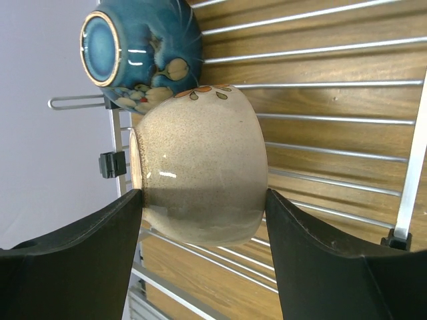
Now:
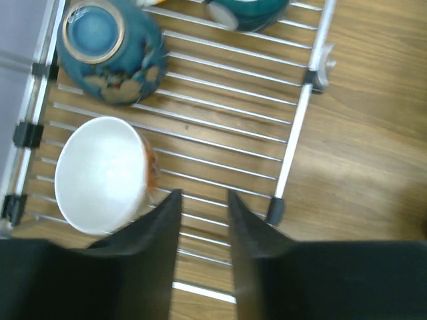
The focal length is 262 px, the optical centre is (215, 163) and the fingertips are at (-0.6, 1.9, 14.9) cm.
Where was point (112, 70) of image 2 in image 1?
[127, 85]
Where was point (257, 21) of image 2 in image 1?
out of view
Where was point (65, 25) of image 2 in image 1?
[83, 56]
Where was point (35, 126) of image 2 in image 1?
[112, 154]
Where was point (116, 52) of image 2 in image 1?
[119, 63]
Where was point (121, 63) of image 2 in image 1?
[131, 73]
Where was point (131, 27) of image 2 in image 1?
[125, 24]
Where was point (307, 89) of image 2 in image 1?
out of view
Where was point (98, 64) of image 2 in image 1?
[112, 85]
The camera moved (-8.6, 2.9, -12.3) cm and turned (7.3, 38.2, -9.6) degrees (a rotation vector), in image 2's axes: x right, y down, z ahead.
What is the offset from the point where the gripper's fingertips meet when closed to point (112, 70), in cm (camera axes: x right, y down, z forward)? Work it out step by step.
In image 1: (127, 85)
Lens distortion: small
Corrected for the turn = (127, 85) rotated by (-7.3, -38.2, 9.6) degrees = (-140, 40)
Parallax in x = -140 - 112 = -252 px
Pixels from centre = -140 - 215 = -355 px
Depth = (focal length · move right - pixels from centre · move ahead) / parallax = (262 · (-8.6) - (-355) · (-12.3)) / (-252) = (-2253.2 - 4366.5) / (-252) = -6619.7 / (-252) = 26.3 cm
Right of the camera = (x - centre x) · depth / focal length = (112 - 215) · 26.3 / 262 = -10.3 cm
Down from the camera = (y - centre y) · depth / focal length = (70 - 163) · 26.3 / 262 = -9.3 cm
Offset = (right, down, depth) - fingertips = (-10.3, -9.3, 26.3) - (-0.6, 1.9, 14.9) = (-9.7, -11.2, 11.4) cm
Between the fingers? no
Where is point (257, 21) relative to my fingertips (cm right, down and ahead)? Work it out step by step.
In image 1: out of view, so can't triangulate
Depth by eye ≈ 29.0 cm
Right of the camera ≈ 4.8 cm
Down from the camera ≈ -15.9 cm
Offset = (right, down, depth) - fingertips = (4.8, -15.9, 29.0) - (-0.6, 1.9, 14.9) = (5.4, -17.8, 14.1) cm
Between the fingers? no
